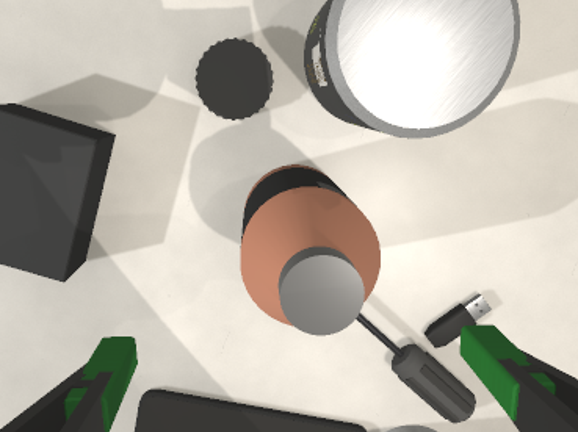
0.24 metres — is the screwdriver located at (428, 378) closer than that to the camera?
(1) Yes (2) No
(2) No
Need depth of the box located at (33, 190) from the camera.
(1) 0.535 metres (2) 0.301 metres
(2) 0.301 metres
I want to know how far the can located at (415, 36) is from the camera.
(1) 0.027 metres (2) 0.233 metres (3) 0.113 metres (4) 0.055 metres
(2) 0.233 metres
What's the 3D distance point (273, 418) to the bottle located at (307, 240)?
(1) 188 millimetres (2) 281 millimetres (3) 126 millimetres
(1) 188 millimetres
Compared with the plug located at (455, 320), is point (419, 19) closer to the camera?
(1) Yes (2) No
(1) Yes
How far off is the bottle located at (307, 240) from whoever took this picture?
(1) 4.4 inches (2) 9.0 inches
(2) 9.0 inches
